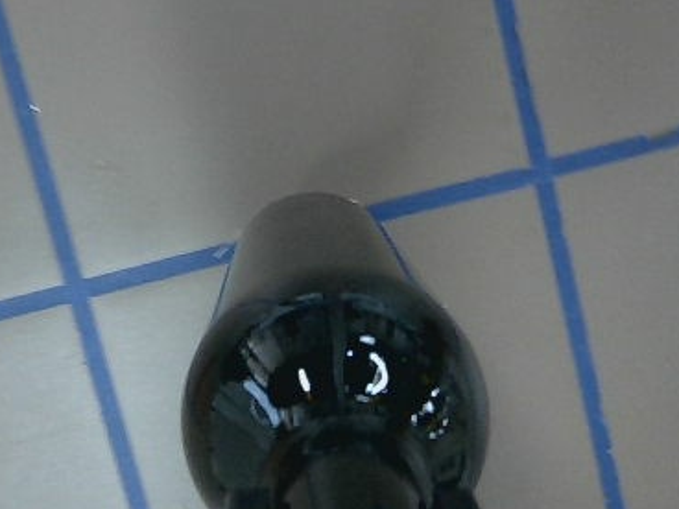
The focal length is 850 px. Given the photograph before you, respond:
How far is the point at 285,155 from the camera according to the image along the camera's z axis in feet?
1.385

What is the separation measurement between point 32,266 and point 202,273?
0.279 ft

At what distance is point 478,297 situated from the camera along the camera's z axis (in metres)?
0.439

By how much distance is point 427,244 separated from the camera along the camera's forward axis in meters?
0.433

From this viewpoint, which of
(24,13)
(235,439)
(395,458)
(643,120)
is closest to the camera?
(395,458)

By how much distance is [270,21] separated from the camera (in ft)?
1.353

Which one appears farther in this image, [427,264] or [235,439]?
[427,264]

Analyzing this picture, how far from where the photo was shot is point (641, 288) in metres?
0.444

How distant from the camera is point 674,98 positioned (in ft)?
1.418

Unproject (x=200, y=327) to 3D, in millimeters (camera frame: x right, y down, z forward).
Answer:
(-71, 37, 431)

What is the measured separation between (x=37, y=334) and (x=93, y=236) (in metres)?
0.058

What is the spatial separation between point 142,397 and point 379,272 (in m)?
0.257

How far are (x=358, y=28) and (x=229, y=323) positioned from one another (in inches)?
9.89

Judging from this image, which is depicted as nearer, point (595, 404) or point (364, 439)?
point (364, 439)

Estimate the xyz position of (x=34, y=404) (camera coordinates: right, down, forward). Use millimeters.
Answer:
(-156, 77, 429)

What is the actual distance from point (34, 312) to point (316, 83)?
182 millimetres

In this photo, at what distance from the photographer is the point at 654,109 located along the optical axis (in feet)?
1.418

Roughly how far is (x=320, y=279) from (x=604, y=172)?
0.889 ft

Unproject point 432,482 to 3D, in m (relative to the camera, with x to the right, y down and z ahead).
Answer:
(0.020, 0.050, 0.191)

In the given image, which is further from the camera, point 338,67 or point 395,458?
point 338,67

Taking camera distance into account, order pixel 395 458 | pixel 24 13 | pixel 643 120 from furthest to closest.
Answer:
pixel 643 120 > pixel 24 13 > pixel 395 458

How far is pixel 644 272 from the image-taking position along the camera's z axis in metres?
0.443

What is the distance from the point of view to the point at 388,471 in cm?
16.4
